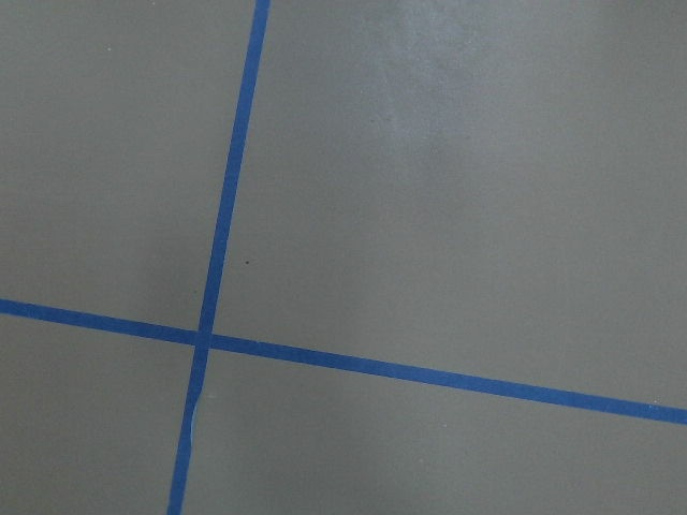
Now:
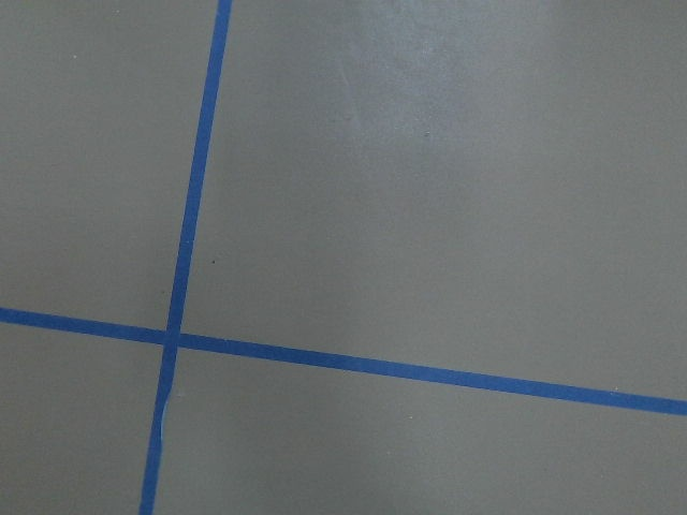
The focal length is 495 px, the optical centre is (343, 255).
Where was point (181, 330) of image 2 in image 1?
[213, 331]
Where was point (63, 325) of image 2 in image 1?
[95, 323]
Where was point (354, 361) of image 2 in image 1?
[388, 367]
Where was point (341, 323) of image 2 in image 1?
[376, 328]
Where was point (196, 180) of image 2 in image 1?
[231, 179]
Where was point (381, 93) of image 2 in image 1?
[421, 94]
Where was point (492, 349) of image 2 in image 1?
[529, 359]
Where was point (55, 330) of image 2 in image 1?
[86, 328]
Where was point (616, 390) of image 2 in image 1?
[657, 404]
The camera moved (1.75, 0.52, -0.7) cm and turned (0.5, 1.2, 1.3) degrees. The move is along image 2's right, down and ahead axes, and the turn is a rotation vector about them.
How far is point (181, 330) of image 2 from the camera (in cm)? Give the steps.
In image 1: (213, 331)
Lens distortion: small
With the camera's turn undone = (213, 331) rotated by (-0.5, -1.2, -1.3) degrees = (203, 339)
Parallax in x = 203 - 181 = 22 px
Pixels from centre = 203 - 343 = -140 px
Depth = (focal length * move right - pixels from centre * move ahead) / parallax = (495 * 1.75 - (-140) * (-0.7)) / 22 = (866.25 - 98) / 22 = 768.25 / 22 = 34.9 cm
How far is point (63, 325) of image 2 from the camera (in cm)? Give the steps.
In image 1: (95, 323)
Lens distortion: small
With the camera's turn undone = (95, 323) rotated by (-0.5, -1.2, -1.3) degrees = (83, 334)
Parallax in x = 83 - 63 = 20 px
Pixels from centre = 83 - 343 = -260 px
Depth = (focal length * move right - pixels from centre * move ahead) / parallax = (495 * 1.75 - (-260) * (-0.7)) / 20 = (866.25 - 182) / 20 = 684.25 / 20 = 34.2 cm
